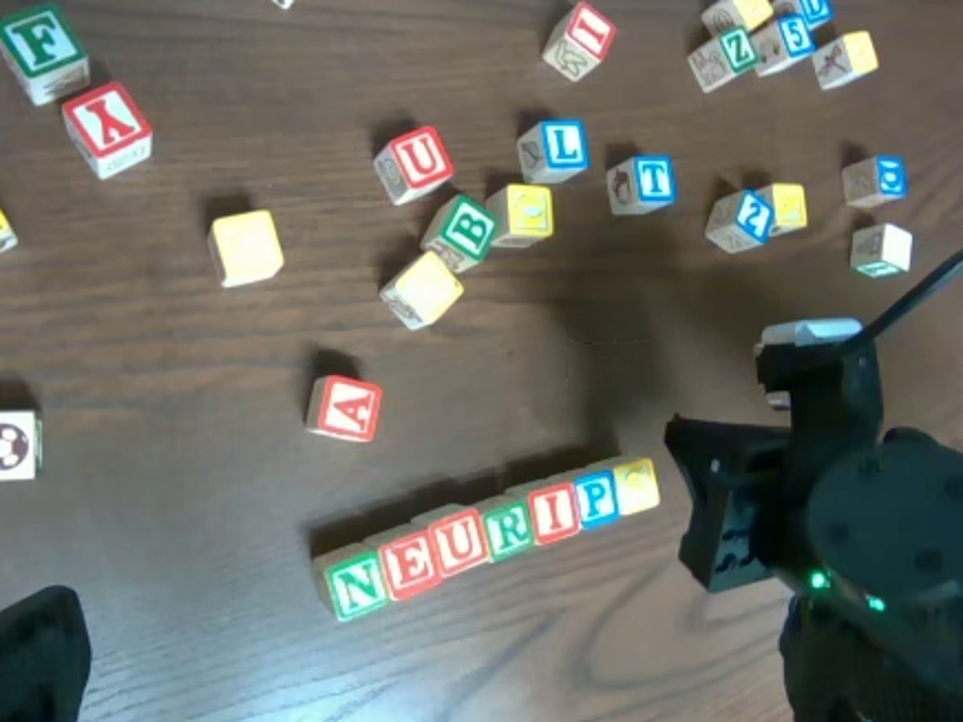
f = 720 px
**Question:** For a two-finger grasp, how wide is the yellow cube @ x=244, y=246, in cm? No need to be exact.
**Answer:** 3 cm

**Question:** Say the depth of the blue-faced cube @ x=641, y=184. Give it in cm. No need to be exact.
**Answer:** 46 cm

